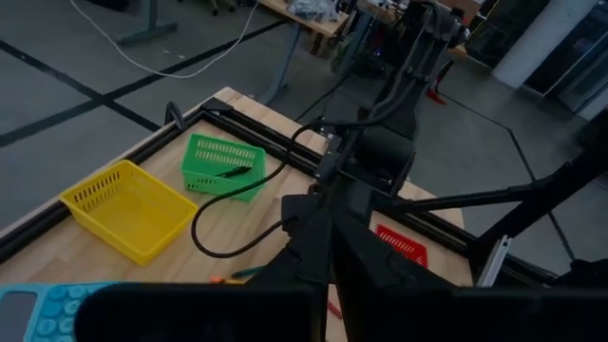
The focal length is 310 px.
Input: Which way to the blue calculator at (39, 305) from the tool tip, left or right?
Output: Left
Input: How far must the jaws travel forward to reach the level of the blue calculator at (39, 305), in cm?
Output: 17.8 cm
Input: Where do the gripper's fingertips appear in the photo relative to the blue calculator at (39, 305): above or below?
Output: Above
